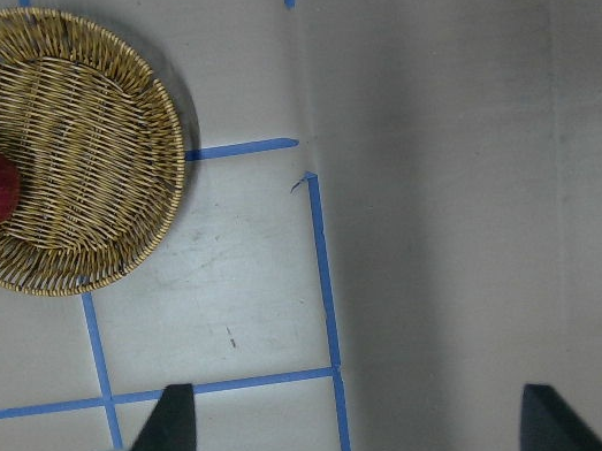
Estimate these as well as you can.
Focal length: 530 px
[request] Is point (425, 94) at less than 700 millimetres from the camera? Answer yes or no.
[reply] yes
[request] Checking: how far is point (363, 236) from point (480, 41)? Answer in millimeters.
[reply] Around 211 millimetres.
[request] Is point (228, 243) out past 400 millimetres from the camera? Answer yes or no.
[reply] yes
[request] Estimate the camera's range to point (480, 41). Answer in millimeters.
[reply] That's 494 millimetres.
